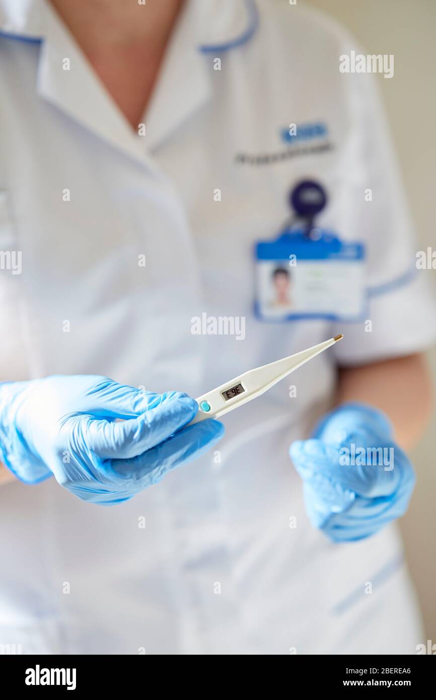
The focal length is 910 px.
* **the blue latex glove at column 350, row 480 camera depth (cm):** 66.2
* **the embroidered logo on uniform at column 294, row 144 / the nhs logo at column 303, row 132 distance (cm):** 1.3
* **the blue latex glove at column 350, row 480 grip opening (cm):** 10.1
* **spatial distance the blue latex glove at column 350, row 480 to the digital thermometer at column 254, row 383 (cm):** 15.0
* **bigger (the nhs logo at column 303, row 132 or the embroidered logo on uniform at column 294, row 144):** embroidered logo on uniform
* **the digital thermometer grip opening (cm):** 1.6
* **the embroidered logo on uniform at column 294, row 144 camera distance (cm):** 73.6
